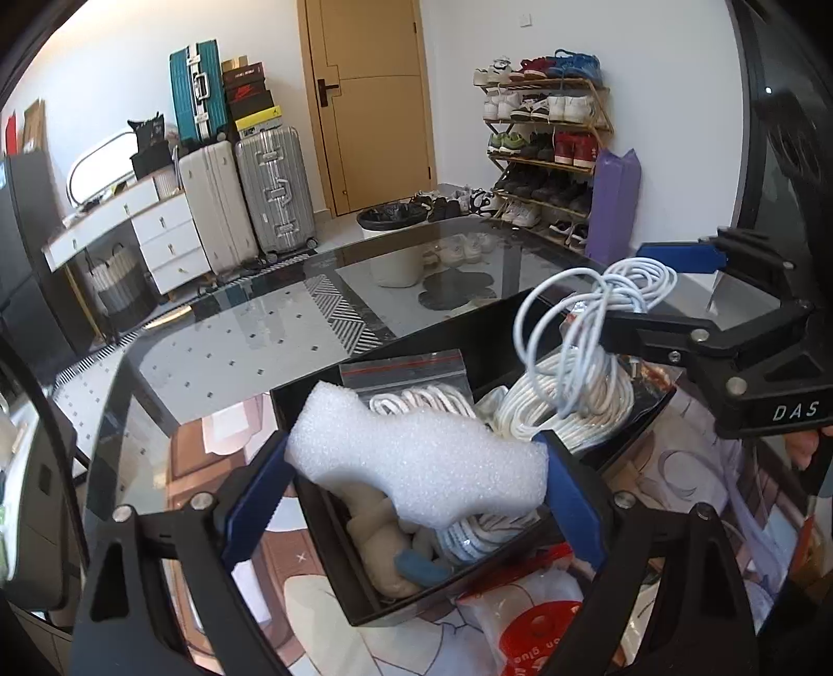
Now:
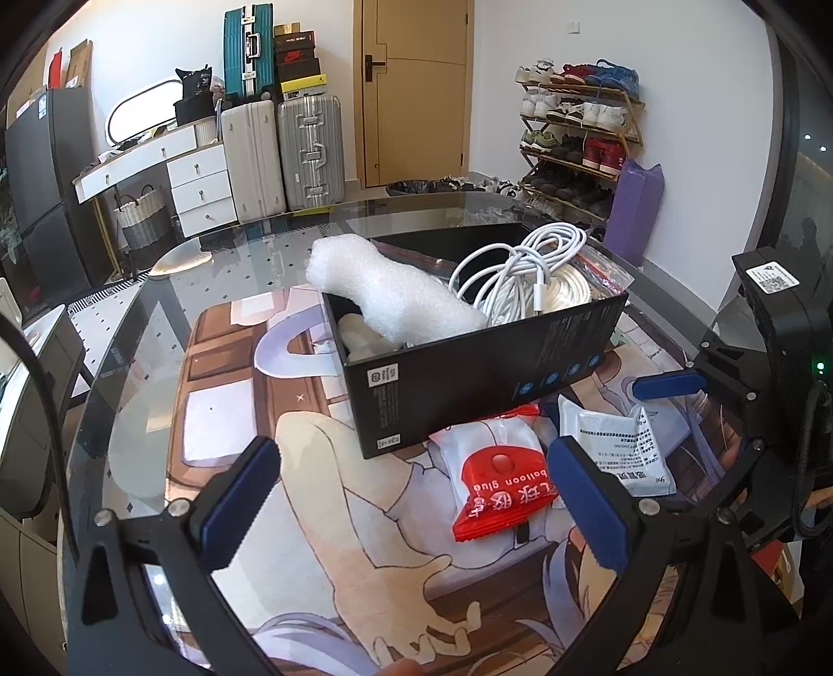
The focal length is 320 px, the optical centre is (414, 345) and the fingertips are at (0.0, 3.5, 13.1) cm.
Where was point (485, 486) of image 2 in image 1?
[525, 656]
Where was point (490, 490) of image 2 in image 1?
[530, 659]
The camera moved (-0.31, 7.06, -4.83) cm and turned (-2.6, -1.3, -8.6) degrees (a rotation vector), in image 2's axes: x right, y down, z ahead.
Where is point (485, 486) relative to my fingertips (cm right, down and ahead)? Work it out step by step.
Match in image 1: (525, 656)
Lens distortion: too large to triangulate
Estimated depth: about 13.4 cm
Right of the camera: about 3.2 cm
Down from the camera: about 6.5 cm
From the fingertips = (right, down, depth) - fingertips = (3.2, 6.5, 13.4) - (0.0, 3.5, 13.1) = (3.2, 3.0, 0.3) cm
Between the fingers? no
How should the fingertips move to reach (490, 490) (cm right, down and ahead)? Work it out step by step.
Match in image 1: (530, 659)
Lens distortion: too large to triangulate
Estimated depth: about 13.2 cm
Right of the camera: about 3.4 cm
Down from the camera: about 6.6 cm
From the fingertips = (right, down, depth) - fingertips = (3.4, 6.6, 13.2) - (0.0, 3.5, 13.1) = (3.4, 3.1, 0.1) cm
Between the fingers? no
